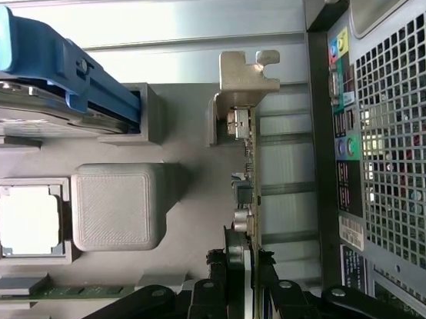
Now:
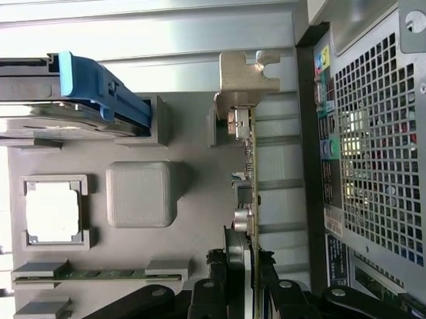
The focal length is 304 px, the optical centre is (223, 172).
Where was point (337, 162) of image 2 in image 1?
[356, 163]
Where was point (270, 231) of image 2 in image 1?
[277, 241]
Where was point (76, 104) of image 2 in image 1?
[29, 87]
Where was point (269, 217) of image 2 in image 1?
[276, 225]
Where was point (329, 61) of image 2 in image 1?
[347, 46]
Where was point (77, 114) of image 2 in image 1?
[36, 101]
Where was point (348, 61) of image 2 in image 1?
[371, 46]
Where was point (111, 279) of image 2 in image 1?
[96, 297]
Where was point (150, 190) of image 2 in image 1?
[128, 201]
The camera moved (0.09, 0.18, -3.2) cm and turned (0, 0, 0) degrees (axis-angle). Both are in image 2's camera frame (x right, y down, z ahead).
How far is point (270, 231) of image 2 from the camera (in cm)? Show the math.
Match in image 1: (277, 241)
Lens distortion: small
Corrected for the turn = (277, 241) rotated by (0, 0, 0) degrees = (277, 241)
Shift in y = 241 − 231 = 10 px
Pixels from centre = 241 − 172 = 69 px
Depth = (focal length × move down − pixels from centre × move ahead) ÷ shift = (304 × 0.18 − 69 × (-3.2)) ÷ 10 = (54.72 − (-220.8)) ÷ 10 = 275.52 ÷ 10 = 27.6 cm
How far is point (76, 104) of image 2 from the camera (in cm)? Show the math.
Match in image 1: (29, 87)
Lens distortion: small
Corrected for the turn = (29, 87) rotated by (0, 0, 0) degrees = (29, 87)
Shift in x = 29 − 76 = -47 px
Pixels from centre = 29 − 223 = -194 px
Depth = (focal length × move right − pixels from centre × move ahead) ÷ shift = (304 × 0.09 − (-194) × (-3.2)) ÷ (-47) = (27.36 − 620.8) ÷ (-47) = -593.44 ÷ (-47) = 12.6 cm
